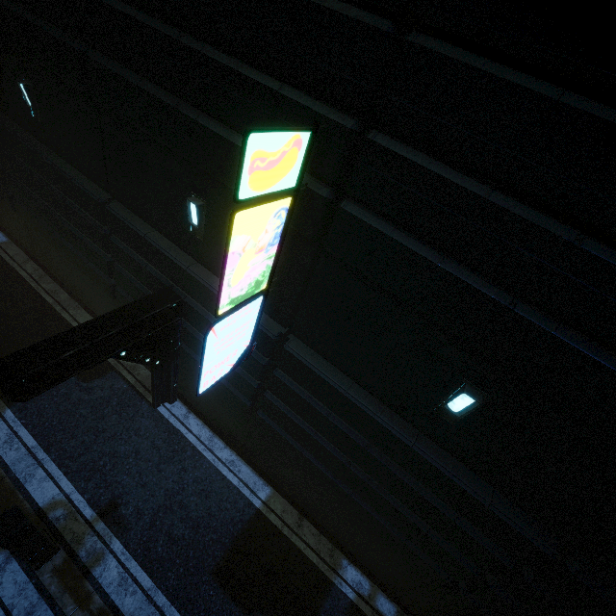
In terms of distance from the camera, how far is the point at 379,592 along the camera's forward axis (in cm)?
874

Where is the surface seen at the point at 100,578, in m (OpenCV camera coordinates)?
(-4.92, 6.43, 7.30)

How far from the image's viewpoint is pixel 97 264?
31.7 feet

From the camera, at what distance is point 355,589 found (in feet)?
28.3

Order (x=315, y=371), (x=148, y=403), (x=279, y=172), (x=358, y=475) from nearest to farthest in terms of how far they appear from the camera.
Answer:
(x=279, y=172)
(x=315, y=371)
(x=358, y=475)
(x=148, y=403)

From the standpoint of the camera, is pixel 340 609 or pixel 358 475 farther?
pixel 340 609

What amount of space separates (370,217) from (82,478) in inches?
402

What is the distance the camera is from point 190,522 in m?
8.55

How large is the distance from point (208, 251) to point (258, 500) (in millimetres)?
7665

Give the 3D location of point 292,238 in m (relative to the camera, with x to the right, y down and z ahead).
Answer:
(-0.28, -1.21, 5.34)

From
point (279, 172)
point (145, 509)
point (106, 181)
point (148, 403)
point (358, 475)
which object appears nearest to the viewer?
point (279, 172)

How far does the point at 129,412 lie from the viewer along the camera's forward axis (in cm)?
1011

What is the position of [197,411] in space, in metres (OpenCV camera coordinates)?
(-3.87, 3.63, 10.82)

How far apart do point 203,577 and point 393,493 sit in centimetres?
551

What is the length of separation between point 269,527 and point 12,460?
23.9 feet

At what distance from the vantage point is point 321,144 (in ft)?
13.6

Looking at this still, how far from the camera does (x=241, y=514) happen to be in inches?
356

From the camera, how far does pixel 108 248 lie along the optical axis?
8.95 metres

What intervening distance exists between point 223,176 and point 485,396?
5.50 metres

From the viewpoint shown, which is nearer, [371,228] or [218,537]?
[371,228]

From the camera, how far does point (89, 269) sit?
33.4ft

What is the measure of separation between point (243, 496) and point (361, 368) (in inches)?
259

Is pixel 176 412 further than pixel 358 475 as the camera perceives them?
Yes
